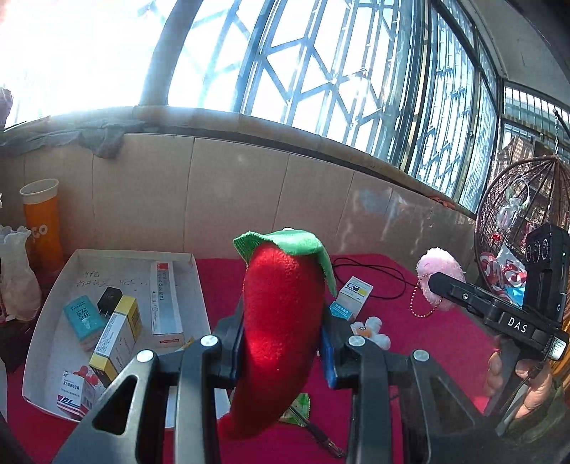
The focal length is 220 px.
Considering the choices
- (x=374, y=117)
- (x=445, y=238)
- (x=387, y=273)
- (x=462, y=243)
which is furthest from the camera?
(x=462, y=243)

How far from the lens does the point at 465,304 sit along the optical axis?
128 mm

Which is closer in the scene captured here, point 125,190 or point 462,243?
point 125,190

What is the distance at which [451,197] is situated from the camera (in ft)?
3.98

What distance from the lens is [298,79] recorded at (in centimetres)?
55.9

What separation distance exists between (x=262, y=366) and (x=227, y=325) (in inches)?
0.94

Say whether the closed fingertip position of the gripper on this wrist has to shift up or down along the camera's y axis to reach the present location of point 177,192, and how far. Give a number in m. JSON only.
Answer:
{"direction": "up", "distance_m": 0.128}

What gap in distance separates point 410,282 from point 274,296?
0.62 m

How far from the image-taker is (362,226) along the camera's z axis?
64.1cm

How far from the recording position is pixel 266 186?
1.480ft

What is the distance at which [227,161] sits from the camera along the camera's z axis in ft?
1.28

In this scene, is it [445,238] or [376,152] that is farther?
[445,238]

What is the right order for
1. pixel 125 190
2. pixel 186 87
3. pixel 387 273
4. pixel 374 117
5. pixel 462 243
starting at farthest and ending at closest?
1. pixel 462 243
2. pixel 374 117
3. pixel 387 273
4. pixel 186 87
5. pixel 125 190

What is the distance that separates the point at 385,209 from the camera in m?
0.66

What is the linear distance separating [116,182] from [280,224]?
1.202 ft

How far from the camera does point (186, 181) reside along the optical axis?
14.65 inches

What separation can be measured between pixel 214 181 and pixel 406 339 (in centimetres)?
48.7

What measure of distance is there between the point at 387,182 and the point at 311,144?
0.949 feet

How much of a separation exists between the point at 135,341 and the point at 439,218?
1.25 m

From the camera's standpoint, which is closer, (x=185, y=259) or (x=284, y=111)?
(x=185, y=259)

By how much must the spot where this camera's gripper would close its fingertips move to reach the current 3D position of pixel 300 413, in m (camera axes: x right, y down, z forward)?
(0.021, 0.163, 0.065)

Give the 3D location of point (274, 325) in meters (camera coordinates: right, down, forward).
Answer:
(-0.003, 0.033, 0.083)

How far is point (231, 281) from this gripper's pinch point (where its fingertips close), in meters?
0.31

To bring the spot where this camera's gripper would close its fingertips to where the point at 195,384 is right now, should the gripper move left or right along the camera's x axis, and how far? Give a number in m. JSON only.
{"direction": "left", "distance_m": 0.027}

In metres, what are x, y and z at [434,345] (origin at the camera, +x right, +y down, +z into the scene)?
(0.315, 0.215, 0.338)

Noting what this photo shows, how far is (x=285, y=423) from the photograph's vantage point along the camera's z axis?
0.19 m

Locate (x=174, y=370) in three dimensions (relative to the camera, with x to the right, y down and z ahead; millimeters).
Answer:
(-40, 47, 64)
